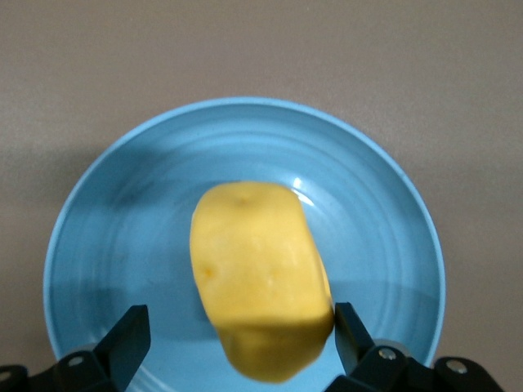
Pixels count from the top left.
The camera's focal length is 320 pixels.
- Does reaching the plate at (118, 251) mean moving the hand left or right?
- left
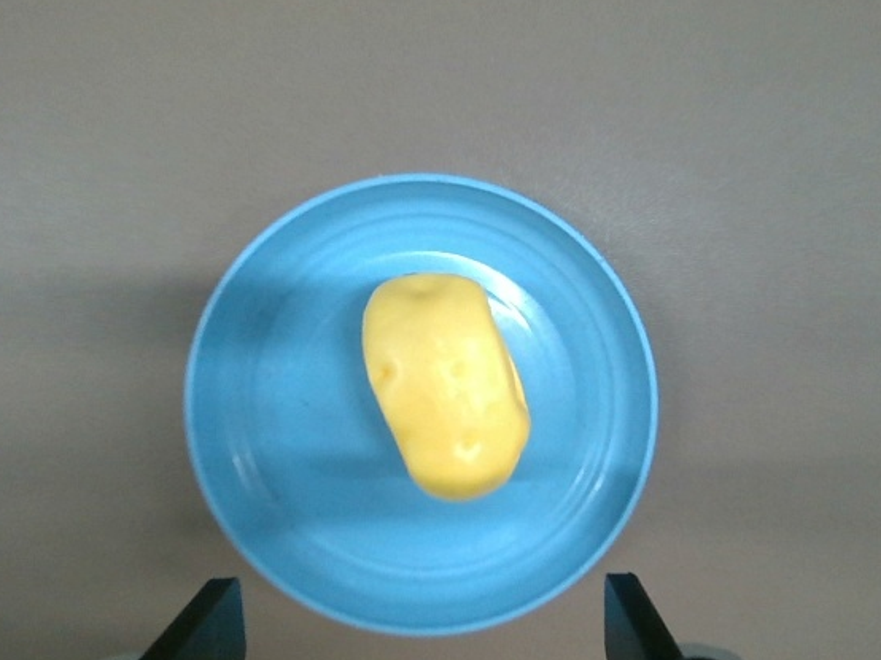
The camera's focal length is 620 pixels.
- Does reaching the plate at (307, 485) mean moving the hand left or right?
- left
